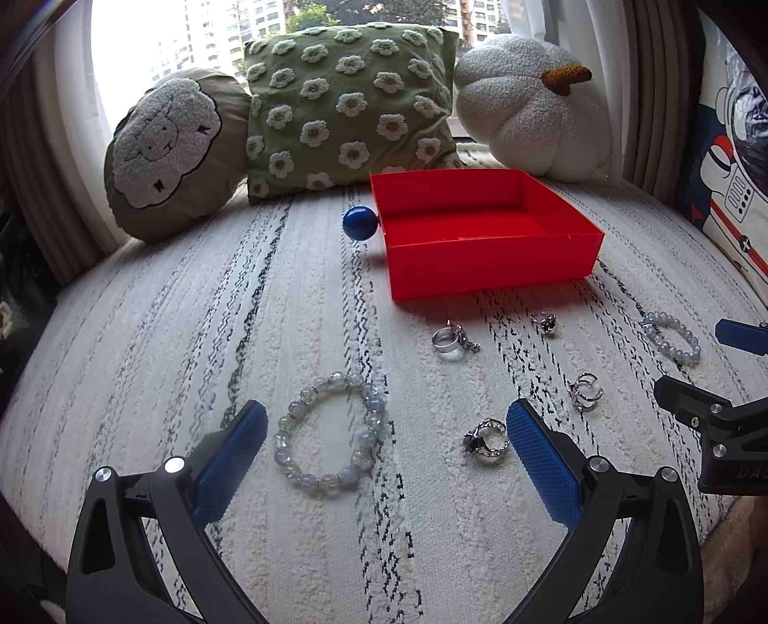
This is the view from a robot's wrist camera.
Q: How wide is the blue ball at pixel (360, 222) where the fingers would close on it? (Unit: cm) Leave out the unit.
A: 3.4
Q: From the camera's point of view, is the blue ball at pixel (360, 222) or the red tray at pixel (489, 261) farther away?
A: blue ball
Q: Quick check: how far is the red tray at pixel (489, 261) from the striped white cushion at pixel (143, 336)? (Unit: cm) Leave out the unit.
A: 34.6
